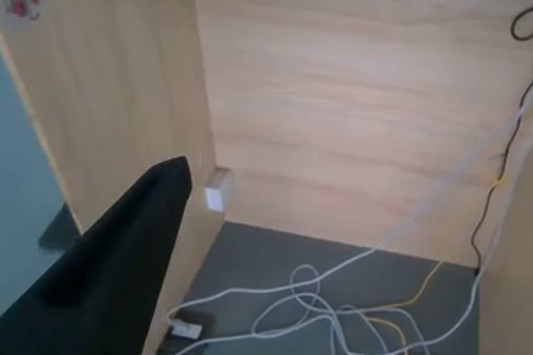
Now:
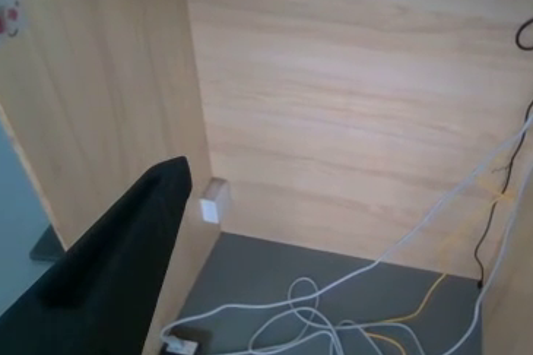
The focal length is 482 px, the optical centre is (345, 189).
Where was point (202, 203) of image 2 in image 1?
[207, 192]
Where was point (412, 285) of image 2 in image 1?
[410, 272]
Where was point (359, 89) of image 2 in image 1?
[360, 79]
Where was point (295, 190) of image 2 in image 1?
[297, 179]
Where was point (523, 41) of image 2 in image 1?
[518, 32]
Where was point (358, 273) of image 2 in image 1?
[355, 260]
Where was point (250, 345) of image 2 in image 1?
[253, 328]
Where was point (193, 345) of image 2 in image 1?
[198, 328]
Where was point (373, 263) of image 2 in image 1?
[370, 250]
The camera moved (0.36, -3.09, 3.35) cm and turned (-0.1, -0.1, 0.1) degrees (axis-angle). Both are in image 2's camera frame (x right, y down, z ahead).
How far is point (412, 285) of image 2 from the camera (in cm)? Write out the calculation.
Same point in image 1: (410, 272)
Lens distortion: small
Without the rotation = (410, 272) rotated by (0.1, 0.1, -0.1) degrees = (411, 271)
Disparity in y = 271 - 285 = -14 px
Pixels from centre = 271 - 189 = 82 px
Depth = (focal length * move down - pixels from centre * move ahead) / disparity = (482 * (-3.09) - 82 * 3.35) / (-14) = (-1489.38 - 274.7) / (-14) = -1764.08 / (-14) = 126.0 cm
